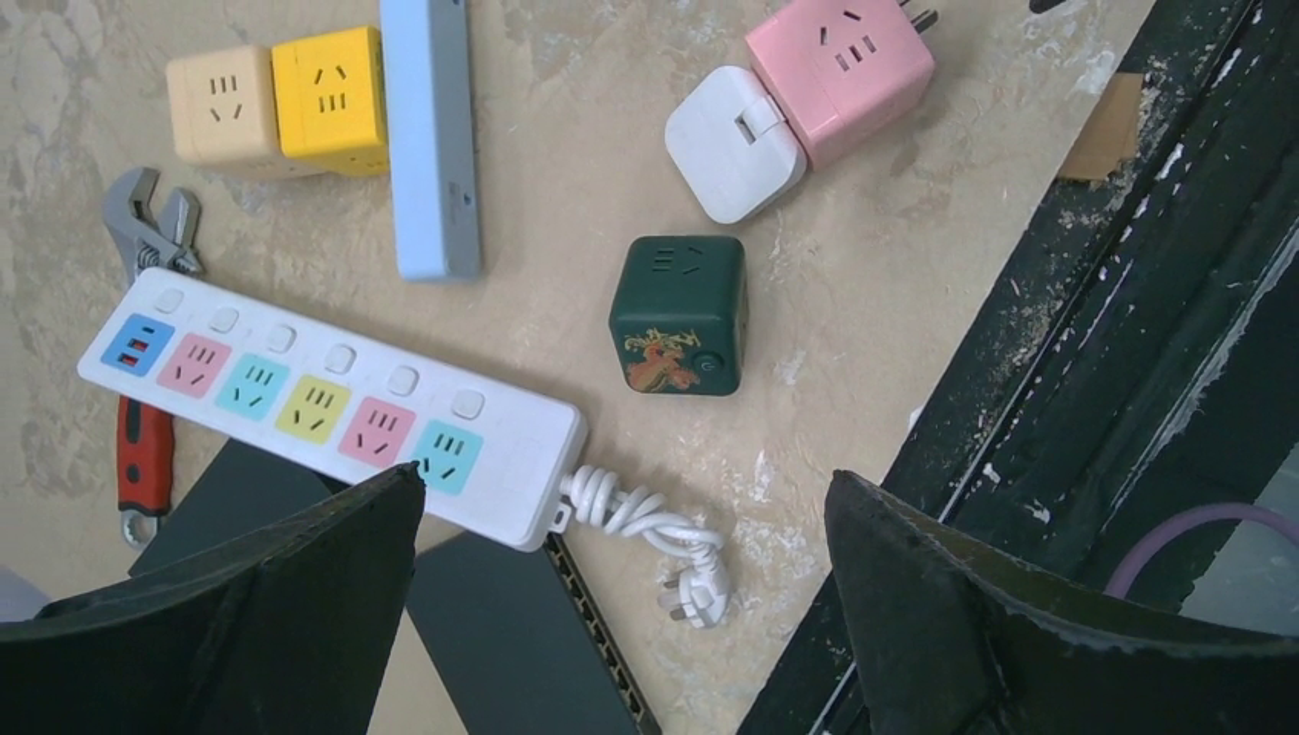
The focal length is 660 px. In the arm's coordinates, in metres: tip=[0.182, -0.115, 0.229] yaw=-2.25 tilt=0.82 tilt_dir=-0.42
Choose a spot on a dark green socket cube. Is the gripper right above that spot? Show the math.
Dark green socket cube: at (679, 314)
Where the gripper would land: (743, 396)
Error right in the picture ≈ -0.019 m
Error up in the picture ≈ 0.041 m
Picture right, in the arm's axes = (cos(yaw), sin(yaw)) = (cos(-2.25), sin(-2.25)) = (-0.628, -0.778)
Picture up, in the arm's axes = (-sin(yaw), cos(yaw)) = (0.778, -0.628)
Move = error right · picture right + error up · picture up = -0.019 · (-0.628, -0.778) + 0.041 · (0.778, -0.628) = (0.044, -0.011) m
Goal = tip + move = (0.182, -0.115) + (0.044, -0.011) = (0.226, -0.126) m
Length of the move = √(0.044² + (-0.011)²) = 0.045 m
Lined up (within 0.02 m)? 0.045 ≥ 0.02, so no
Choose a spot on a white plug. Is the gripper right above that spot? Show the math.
White plug: at (728, 137)
Where the gripper would land: (743, 396)
Error right in the picture ≈ -0.006 m
Error up in the picture ≈ 0.128 m
Picture right, in the arm's axes = (cos(yaw), sin(yaw)) = (cos(-2.25), sin(-2.25)) = (-0.628, -0.778)
Picture up, in the arm's axes = (-sin(yaw), cos(yaw)) = (0.778, -0.628)
Move = error right · picture right + error up · picture up = -0.006 · (-0.628, -0.778) + 0.128 · (0.778, -0.628) = (0.103, -0.076) m
Goal = tip + move = (0.182, -0.115) + (0.103, -0.076) = (0.285, -0.191) m
Length of the move = √(0.103² + (-0.076)²) = 0.128 m
Lined up (within 0.02 m)? 0.128 ≥ 0.02, so no
